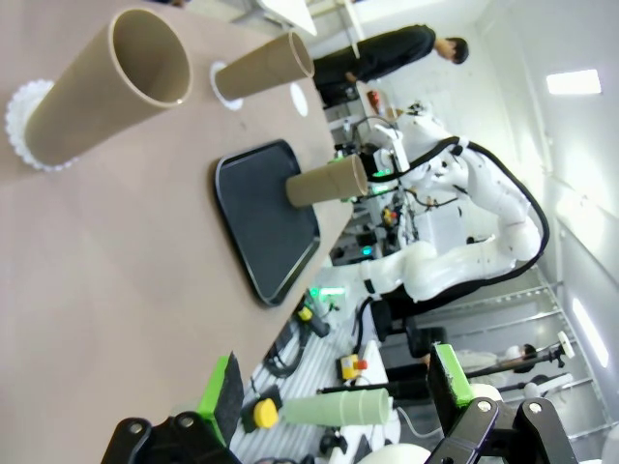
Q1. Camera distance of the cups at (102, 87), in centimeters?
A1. 18.9 centimeters

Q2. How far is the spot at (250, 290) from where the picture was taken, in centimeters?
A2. 55.5 centimeters

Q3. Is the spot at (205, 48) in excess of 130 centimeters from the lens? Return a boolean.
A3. false

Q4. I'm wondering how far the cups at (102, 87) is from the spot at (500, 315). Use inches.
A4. 174.9 inches

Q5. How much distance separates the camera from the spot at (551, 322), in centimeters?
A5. 337.3 centimeters

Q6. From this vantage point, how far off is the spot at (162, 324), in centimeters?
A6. 37.2 centimeters

